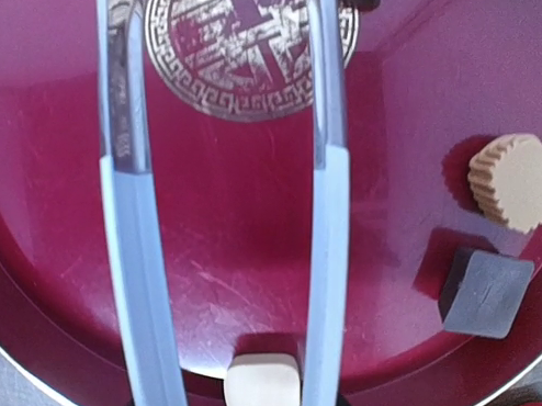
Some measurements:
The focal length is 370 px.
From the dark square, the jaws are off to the left as seen in the photo.
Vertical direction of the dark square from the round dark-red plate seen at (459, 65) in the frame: down
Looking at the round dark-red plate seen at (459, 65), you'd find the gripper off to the left in this shot.
